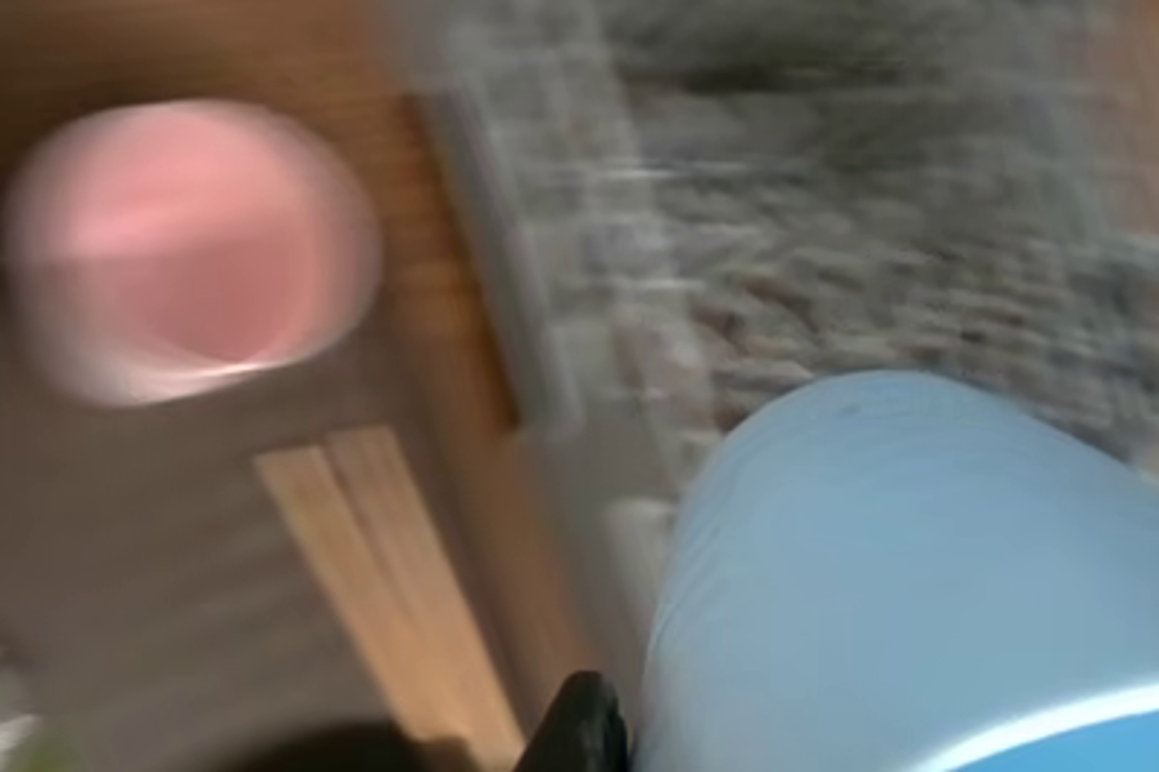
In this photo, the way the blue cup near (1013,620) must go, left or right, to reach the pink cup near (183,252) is left.
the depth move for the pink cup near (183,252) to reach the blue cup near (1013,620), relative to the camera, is closer
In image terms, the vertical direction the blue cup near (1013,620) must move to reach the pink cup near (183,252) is up.
